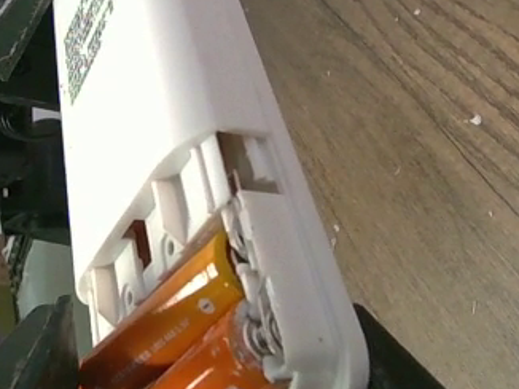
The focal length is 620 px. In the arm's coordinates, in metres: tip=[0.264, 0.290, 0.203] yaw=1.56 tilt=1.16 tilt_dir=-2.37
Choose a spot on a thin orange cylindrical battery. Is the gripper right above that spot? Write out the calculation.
Thin orange cylindrical battery: at (217, 386)
Where the gripper would land: (226, 340)
Gap right in the image ≈ 0.017 m
Gap up in the image ≈ -0.004 m
Image right, in the arm's axes = (cos(yaw), sin(yaw)) = (cos(1.56), sin(1.56)) = (0.011, 1.000)
Image up, in the arm's axes = (-sin(yaw), cos(yaw)) = (-1.000, 0.011)
Move = gap right × image right + gap up × image up = 0.017 × (0.011, 1.000) + (-0.004) × (-1.000, 0.011) = (0.004, 0.017) m
New position = tip + move = (0.264, 0.290) + (0.004, 0.017) = (0.268, 0.307) m
Length of the move = √(0.004² + 0.017²) = 0.017 m
Lined up (within 0.02 m)? 0.017 < 0.02, so yes
